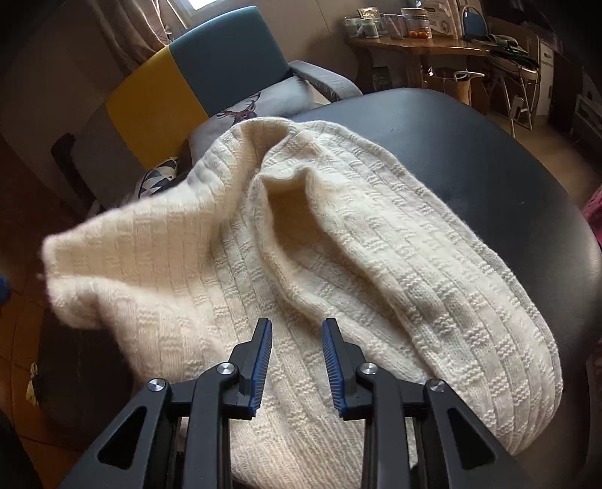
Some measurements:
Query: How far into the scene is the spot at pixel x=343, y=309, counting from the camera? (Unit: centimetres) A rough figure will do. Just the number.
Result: 17
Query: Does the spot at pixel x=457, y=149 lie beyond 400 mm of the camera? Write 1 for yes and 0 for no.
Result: 0
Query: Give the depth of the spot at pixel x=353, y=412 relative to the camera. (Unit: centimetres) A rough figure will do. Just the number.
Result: 7
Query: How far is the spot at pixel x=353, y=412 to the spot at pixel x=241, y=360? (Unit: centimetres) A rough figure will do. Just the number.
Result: 5
